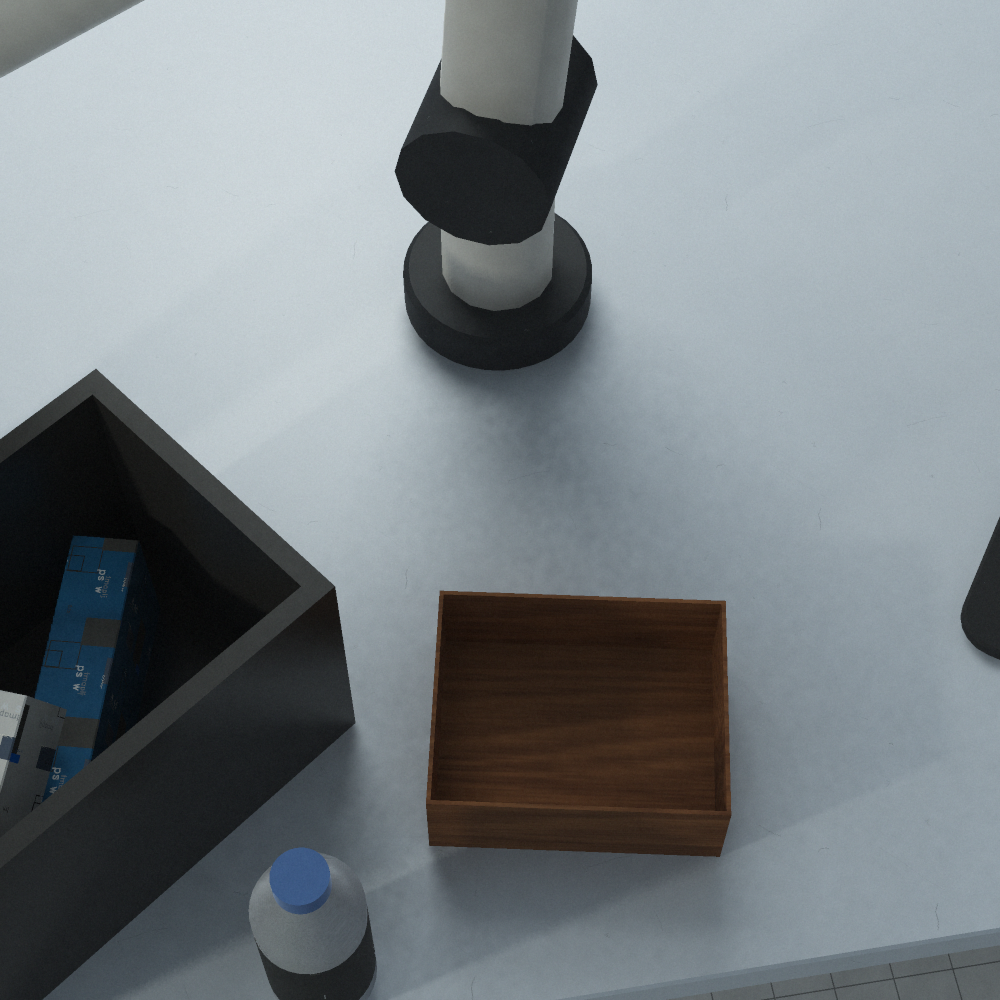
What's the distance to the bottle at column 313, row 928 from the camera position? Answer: Around 95.0 centimeters.
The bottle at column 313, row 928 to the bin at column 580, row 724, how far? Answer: Around 25.1 centimeters.
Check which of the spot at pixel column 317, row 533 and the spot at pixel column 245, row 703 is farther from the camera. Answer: The spot at pixel column 317, row 533.
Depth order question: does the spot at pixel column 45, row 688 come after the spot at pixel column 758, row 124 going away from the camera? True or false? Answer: False.
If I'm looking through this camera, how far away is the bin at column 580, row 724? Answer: Around 114.1 centimeters.
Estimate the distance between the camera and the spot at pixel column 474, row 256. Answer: Around 122.1 centimeters.
